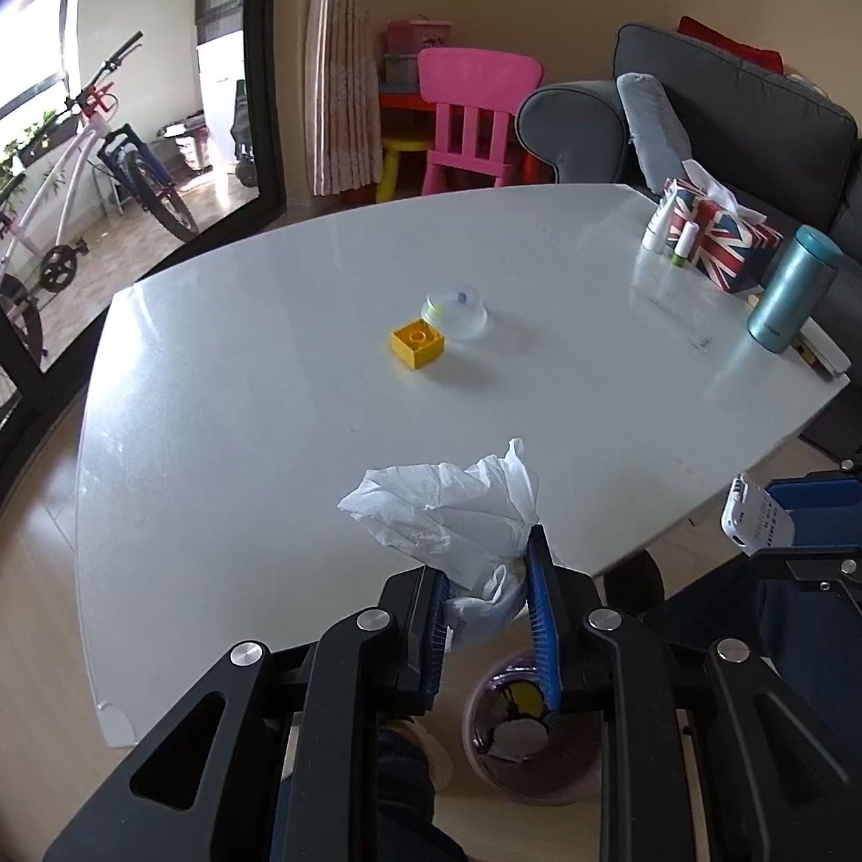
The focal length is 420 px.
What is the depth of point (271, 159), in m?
1.125
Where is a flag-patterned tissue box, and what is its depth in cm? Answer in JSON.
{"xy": [725, 245], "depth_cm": 45.4}
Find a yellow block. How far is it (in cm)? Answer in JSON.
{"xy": [417, 344], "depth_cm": 33.3}
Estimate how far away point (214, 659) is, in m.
0.194
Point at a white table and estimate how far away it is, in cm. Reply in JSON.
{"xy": [277, 397], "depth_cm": 31.1}
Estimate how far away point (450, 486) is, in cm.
10.6
